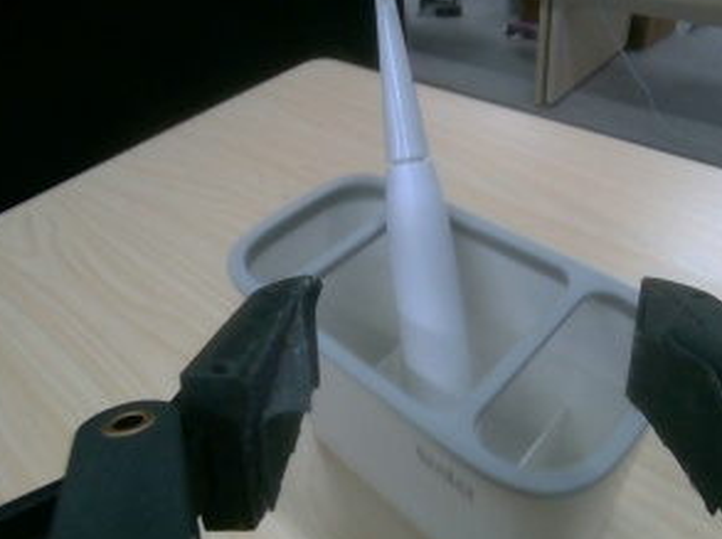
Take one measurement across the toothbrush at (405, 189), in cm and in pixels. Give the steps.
Physical span ≈ 1.8 cm
Edges: (385, 192), (436, 185)
Span in pixels = √((436 − 385)² + (192 − 185)²) = 51 px
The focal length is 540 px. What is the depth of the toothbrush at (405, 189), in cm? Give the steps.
Distance = focal length × physical span / span in pixels = 540 × 1.8 / 51 = 19.1 cm
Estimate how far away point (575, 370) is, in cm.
19.5
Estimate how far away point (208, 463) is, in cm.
6.7
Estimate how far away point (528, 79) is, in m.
1.910
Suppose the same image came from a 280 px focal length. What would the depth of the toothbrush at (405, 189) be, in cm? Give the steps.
Distance = focal length × physical span / span in pixels = 280 × 1.8 / 51 = 9.9 cm
